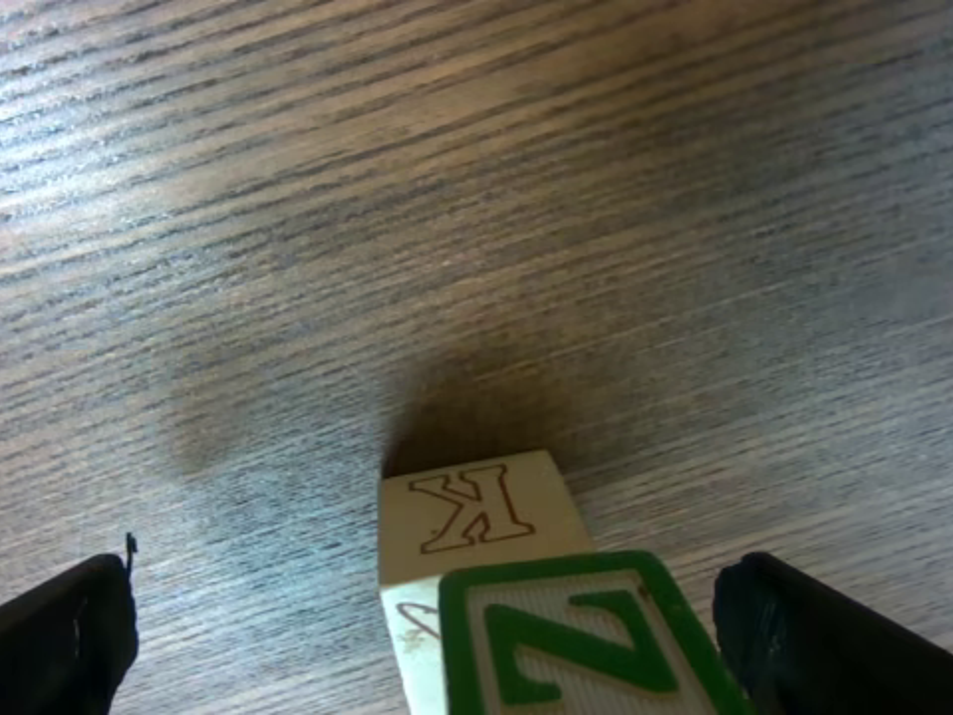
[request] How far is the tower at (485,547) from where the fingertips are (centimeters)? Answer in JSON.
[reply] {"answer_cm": 1.1}
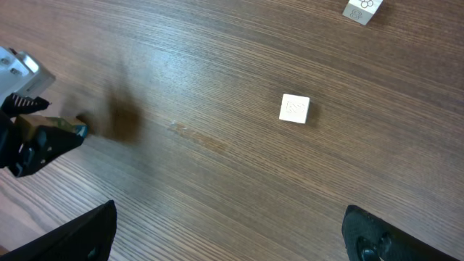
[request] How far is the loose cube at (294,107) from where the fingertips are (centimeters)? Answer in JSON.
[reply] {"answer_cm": 20.5}
